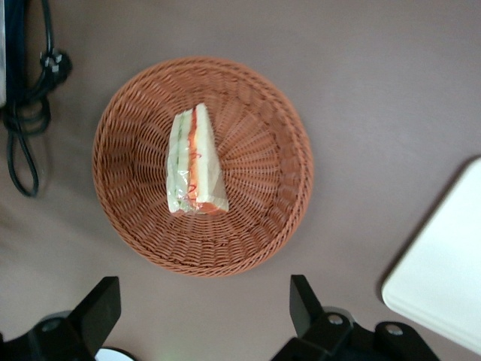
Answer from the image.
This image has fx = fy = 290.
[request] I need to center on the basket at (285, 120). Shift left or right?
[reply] Right.
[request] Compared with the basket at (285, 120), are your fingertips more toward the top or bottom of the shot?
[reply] Bottom.
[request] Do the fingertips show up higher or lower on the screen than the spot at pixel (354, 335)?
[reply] Higher.
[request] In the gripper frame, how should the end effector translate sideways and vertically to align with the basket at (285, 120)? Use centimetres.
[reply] Right by 6.6 cm / up by 9.6 cm.
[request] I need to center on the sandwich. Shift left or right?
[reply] Left.
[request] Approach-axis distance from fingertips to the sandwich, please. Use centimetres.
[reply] 17.9 cm.
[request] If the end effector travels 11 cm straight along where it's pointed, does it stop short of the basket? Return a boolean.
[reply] True
